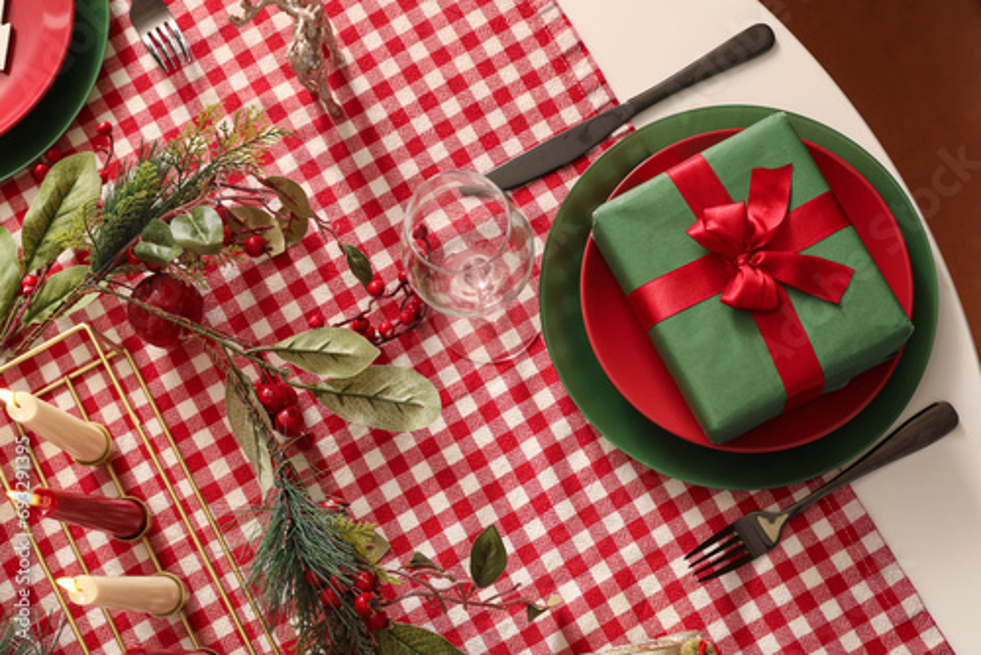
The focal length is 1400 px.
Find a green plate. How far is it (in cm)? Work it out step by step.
Location: (642, 428)
Edge pixels: (548, 244), (905, 401)
Apparent size = sqrt((905 - 548)^2 + (401 - 244)^2) = 390 px
Actual size ≈ 26.2 cm
Depth = focal length * actual size / apparent size = 1400 * 26.2 / 390 = 94.1 cm
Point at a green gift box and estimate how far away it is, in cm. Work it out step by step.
Location: (750, 279)
Edge pixels: (671, 169), (832, 389)
Apparent size = sqrt((832 - 671)^2 + (389 - 169)^2) = 273 px
Actual size ≈ 17.3 cm
Depth = focal length * actual size / apparent size = 1400 * 17.3 / 273 = 88.7 cm
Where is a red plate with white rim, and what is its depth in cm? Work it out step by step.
Location: (652, 369)
Edge pixels: (605, 369), (903, 251)
Apparent size = sqrt((903 - 605)^2 + (369 - 251)^2) = 321 px
Actual size ≈ 21.1 cm
Depth = focal length * actual size / apparent size = 1400 * 21.1 / 321 = 92.0 cm
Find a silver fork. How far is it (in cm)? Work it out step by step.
Location: (774, 522)
Edge pixels: (693, 571), (954, 410)
Apparent size = sqrt((954 - 693)^2 + (571 - 410)^2) = 307 px
Actual size ≈ 20.6 cm
Depth = focal length * actual size / apparent size = 1400 * 20.6 / 307 = 93.9 cm
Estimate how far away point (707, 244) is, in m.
0.888
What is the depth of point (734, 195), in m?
0.901
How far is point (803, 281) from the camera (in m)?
0.884
